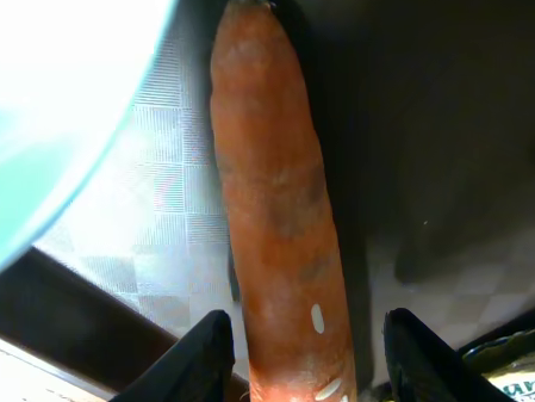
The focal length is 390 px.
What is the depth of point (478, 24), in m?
0.08
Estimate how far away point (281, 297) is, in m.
0.08
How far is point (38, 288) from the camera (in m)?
0.09
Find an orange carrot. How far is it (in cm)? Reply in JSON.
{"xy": [286, 255], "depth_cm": 7.9}
